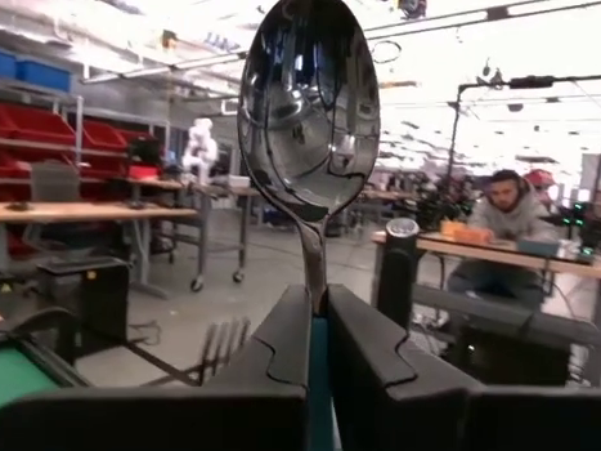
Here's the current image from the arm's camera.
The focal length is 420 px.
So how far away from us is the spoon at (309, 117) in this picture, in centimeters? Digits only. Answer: 10.9
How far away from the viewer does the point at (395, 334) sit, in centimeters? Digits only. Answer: 7.6
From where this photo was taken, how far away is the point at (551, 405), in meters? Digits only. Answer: 0.036
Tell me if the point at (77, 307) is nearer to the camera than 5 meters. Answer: yes
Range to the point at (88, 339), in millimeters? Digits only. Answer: 2324
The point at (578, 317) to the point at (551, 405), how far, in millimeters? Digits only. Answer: 2537
